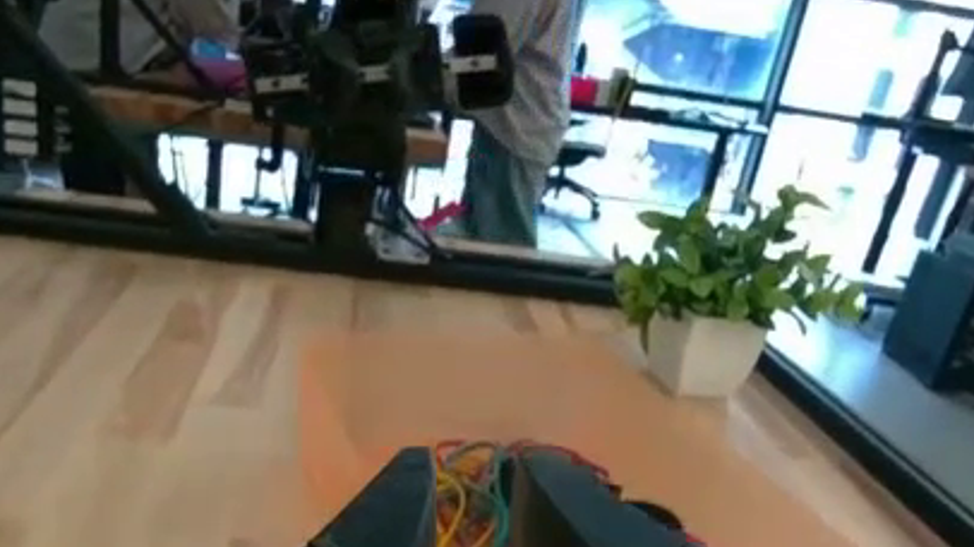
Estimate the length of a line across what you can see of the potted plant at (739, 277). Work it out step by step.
Physical span ~ 12.3 cm
Endpoints: (639, 326), (803, 247)
Span in the image = sqrt((803 - 639)**2 + (326 - 247)**2) = 182 px
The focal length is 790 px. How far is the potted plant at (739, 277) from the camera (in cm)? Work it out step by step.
Depth = focal length * physical span / span in the image = 790 * 12.3 / 182 = 53.4 cm
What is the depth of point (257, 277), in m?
0.716
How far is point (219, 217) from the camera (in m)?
0.773
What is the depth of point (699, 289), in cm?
53.6
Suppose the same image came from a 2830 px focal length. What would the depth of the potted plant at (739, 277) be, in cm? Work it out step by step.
Depth = focal length * physical span / span in the image = 2830 * 12.3 / 182 = 191.3 cm
